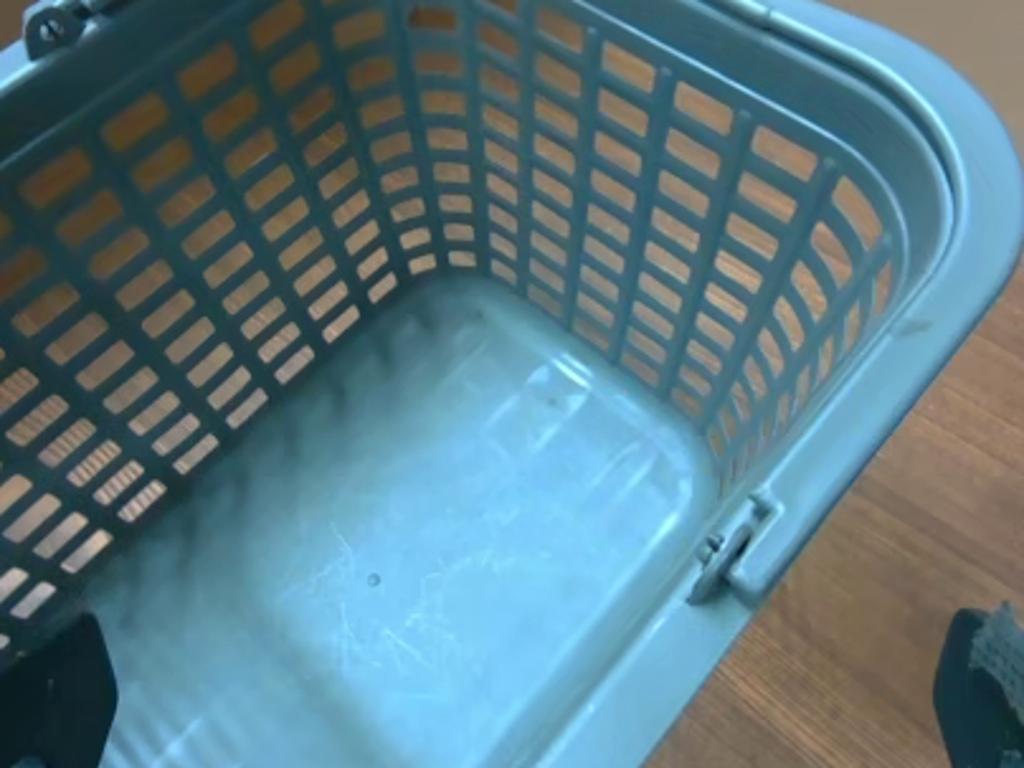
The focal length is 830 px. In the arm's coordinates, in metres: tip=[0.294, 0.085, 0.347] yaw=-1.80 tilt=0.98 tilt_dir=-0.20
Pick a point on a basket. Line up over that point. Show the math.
Basket: pixel (361, 328)
Going straight down, the gripper lands at: (539, 737)
Offset right in the picture ≈ -0.114 m
Offset up in the picture ≈ 0.248 m
Picture right, in the arm's axes = (cos(yaw), sin(yaw)) = (cos(-1.80), sin(-1.80)) = (-0.227, -0.974)
Picture up, in the arm's axes = (-sin(yaw), cos(yaw)) = (0.974, -0.227)
Move = offset right × picture right + offset up × picture up = -0.114 × (-0.227, -0.974) + 0.248 × (0.974, -0.227) = (0.267, 0.055) m
Goal = tip + move = (0.294, 0.085) + (0.267, 0.055) = (0.561, 0.140) m
Distance to move = √(0.267² + 0.055²) = 0.273 m
Lined up already (within 0.02 m)? 0.273 ≥ 0.02, so no
